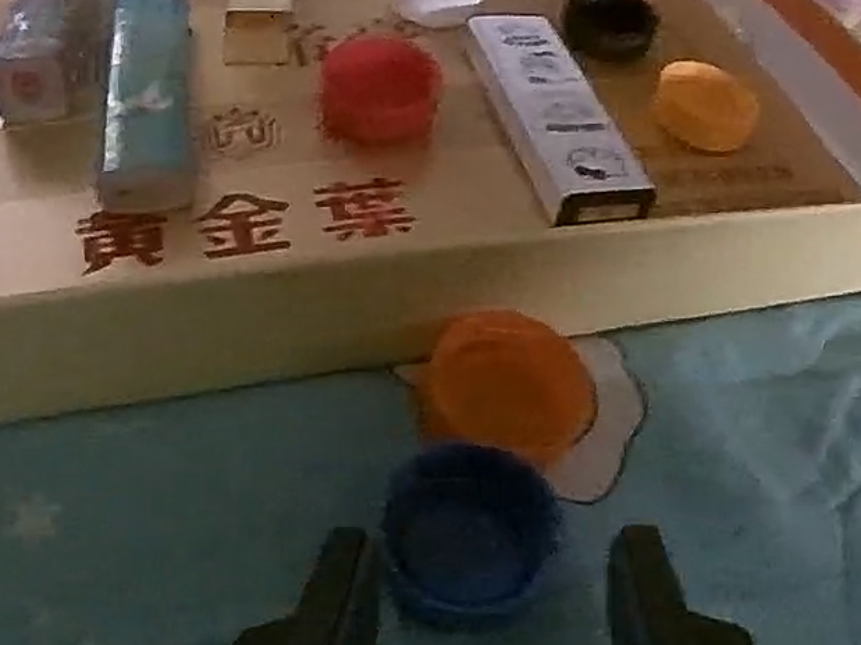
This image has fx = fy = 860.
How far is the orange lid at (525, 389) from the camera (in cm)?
15.8
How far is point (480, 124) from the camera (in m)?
0.22
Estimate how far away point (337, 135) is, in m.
0.21
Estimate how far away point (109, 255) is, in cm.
17.0
